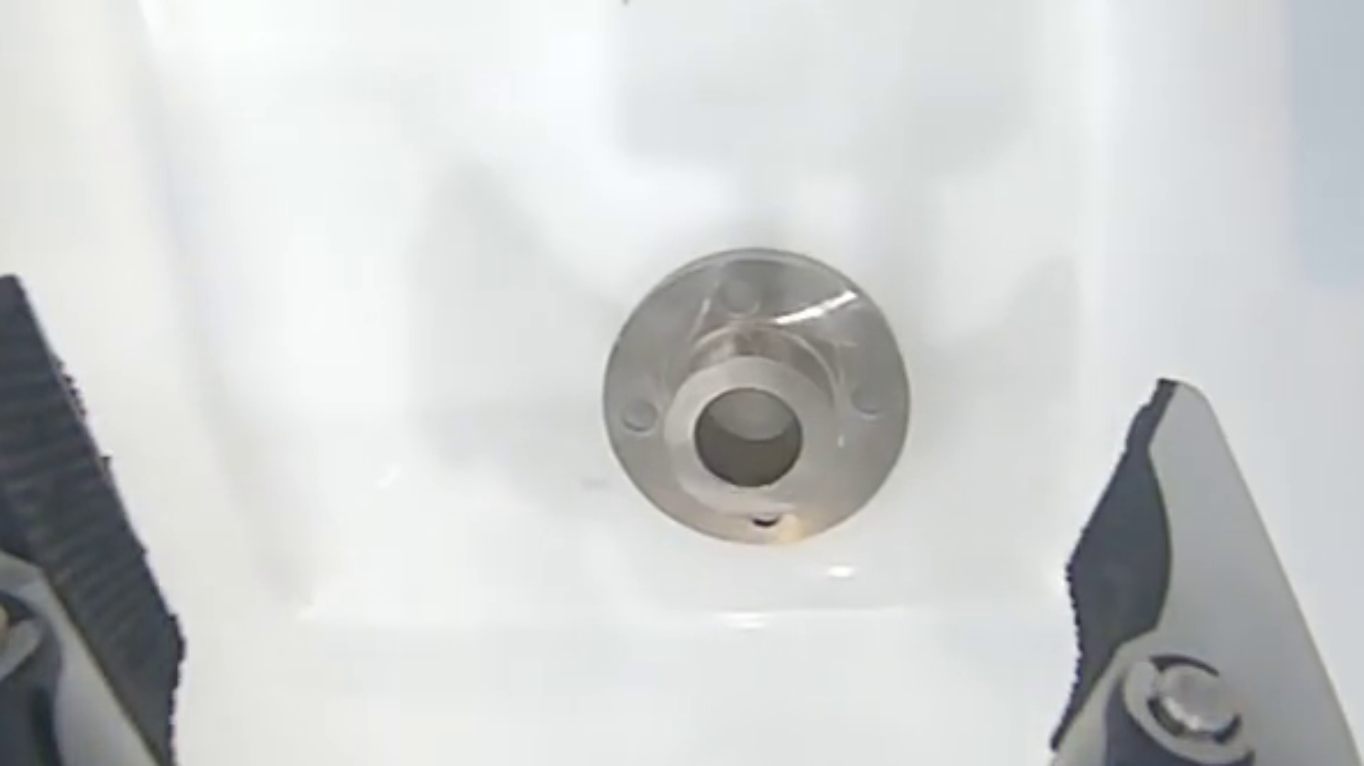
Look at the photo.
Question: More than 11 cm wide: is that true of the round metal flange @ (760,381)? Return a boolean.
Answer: False

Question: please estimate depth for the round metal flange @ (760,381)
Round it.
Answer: Estimated at 19 cm.

